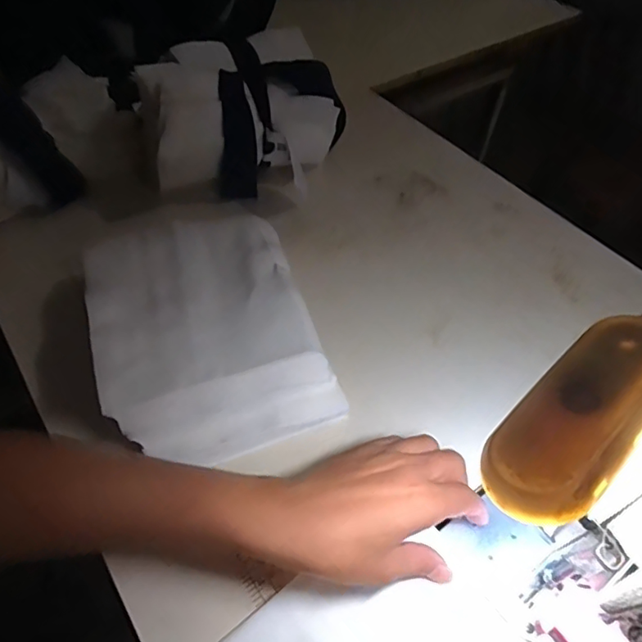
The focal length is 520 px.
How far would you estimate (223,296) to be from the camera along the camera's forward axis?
40.5cm

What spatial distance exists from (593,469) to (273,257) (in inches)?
12.80

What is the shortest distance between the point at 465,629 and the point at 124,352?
28.8 centimetres

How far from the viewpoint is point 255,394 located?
0.369 metres

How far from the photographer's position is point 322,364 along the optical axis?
1.236 ft

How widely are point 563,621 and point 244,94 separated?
51.9 cm

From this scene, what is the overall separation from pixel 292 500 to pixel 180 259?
0.227 metres

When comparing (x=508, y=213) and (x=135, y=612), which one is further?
(x=508, y=213)

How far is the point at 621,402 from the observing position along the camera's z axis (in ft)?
0.498

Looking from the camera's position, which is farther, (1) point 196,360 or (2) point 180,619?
(1) point 196,360

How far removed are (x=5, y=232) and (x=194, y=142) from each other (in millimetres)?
201

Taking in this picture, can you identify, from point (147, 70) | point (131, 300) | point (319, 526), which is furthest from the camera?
point (147, 70)

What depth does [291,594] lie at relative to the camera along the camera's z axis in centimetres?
31.8

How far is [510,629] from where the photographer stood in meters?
0.318

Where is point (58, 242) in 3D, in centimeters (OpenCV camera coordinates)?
(-26.0, -7.7, 51.6)

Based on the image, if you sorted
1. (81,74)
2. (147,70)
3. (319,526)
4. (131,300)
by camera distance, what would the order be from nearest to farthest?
(319,526) < (131,300) < (147,70) < (81,74)

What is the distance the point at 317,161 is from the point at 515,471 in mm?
504

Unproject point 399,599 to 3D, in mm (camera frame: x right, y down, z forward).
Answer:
(49, 173, 324)

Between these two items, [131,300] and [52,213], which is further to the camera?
[52,213]

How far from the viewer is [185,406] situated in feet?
1.161

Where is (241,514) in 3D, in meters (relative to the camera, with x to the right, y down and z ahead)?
(-0.042, 0.102, 0.275)

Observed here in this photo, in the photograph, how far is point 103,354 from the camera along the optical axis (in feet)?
1.222

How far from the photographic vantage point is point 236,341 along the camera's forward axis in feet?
1.241
